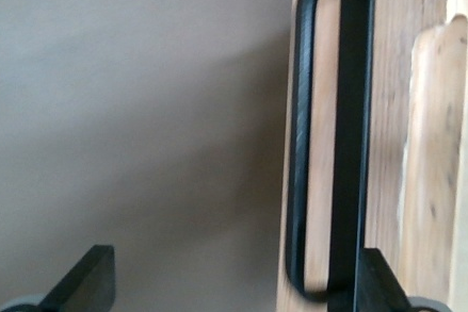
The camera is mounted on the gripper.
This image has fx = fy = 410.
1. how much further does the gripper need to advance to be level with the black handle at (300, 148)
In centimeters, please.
Approximately 2.1 centimeters.
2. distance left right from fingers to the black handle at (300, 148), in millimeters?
Right: 28 millimeters.
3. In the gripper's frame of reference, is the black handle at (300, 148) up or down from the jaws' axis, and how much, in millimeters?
Up: 28 millimeters.
